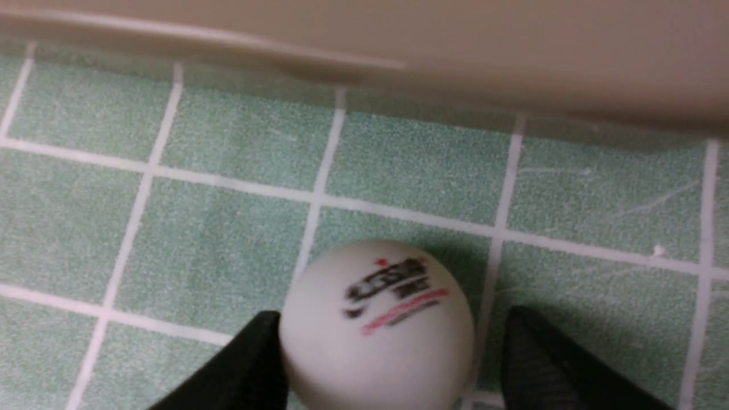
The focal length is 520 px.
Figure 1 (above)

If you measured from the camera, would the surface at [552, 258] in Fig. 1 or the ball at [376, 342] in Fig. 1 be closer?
ball at [376, 342] in Fig. 1
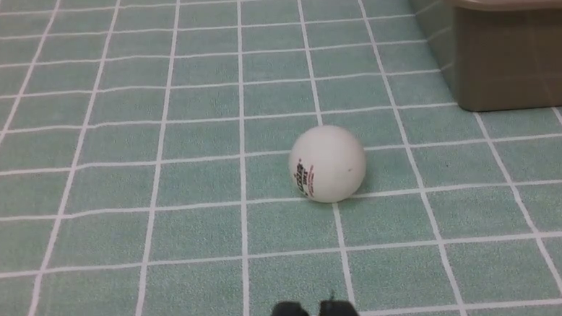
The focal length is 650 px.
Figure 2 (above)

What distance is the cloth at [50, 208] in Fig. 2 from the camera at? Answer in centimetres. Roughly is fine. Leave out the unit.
34
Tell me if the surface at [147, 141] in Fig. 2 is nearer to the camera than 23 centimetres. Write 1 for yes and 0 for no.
0
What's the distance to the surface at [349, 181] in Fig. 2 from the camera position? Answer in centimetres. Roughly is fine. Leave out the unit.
32
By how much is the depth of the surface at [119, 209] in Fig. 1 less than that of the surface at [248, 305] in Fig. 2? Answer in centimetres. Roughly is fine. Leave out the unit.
14
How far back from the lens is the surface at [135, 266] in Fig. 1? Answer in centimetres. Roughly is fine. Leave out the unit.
14
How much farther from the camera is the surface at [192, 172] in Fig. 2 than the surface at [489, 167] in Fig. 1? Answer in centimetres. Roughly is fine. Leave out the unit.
22
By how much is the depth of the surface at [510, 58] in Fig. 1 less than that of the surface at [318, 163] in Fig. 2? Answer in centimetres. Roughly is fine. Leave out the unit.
23
